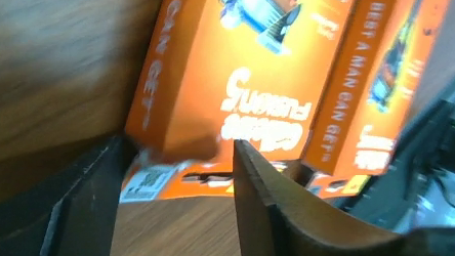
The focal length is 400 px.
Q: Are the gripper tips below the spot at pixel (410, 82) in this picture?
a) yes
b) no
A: a)
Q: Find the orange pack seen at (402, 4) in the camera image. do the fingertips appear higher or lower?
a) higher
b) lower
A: b)
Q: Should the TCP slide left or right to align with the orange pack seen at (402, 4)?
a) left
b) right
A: b)
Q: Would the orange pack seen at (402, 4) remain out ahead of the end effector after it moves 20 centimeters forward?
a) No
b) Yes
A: a)
